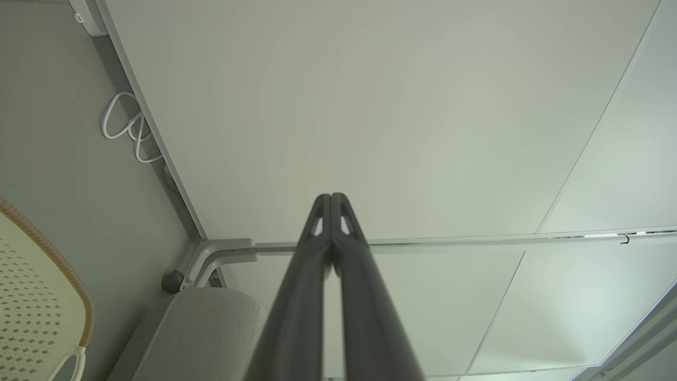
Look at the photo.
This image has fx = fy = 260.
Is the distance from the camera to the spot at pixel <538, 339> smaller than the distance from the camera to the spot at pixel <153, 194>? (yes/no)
No

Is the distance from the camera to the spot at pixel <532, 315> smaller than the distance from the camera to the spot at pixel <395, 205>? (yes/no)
No

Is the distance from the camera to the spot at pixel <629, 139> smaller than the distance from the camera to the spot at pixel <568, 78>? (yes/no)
No

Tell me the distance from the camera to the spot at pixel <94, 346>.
~537 mm

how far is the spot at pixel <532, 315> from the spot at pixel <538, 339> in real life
~299 mm

